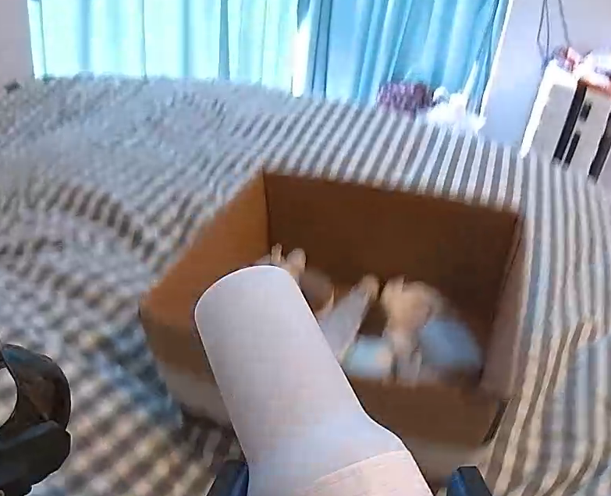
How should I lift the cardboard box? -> Support it from underneath
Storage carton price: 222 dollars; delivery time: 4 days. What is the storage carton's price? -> 222 dollars
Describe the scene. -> An open brown cardboard box with several blurry items inside sits on a bed with a striped and checked cover. A smooth white rounded object is held in front of it. Bright blue-green curtains hang in the background, with white furniture at the right.
Between the surface at (x=489, y=308) and the surface at (x=404, y=10), which is further from where the shot was taken? Answer in a sentence. -> That's the surface at (x=404, y=10).
Along the viewing direction, how far away is the open cardboard box at (x=430, y=403)? Roughly is fine. Answer in a sentence. -> I'd estimate 23 cm.
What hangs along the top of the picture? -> Blue-green curtains
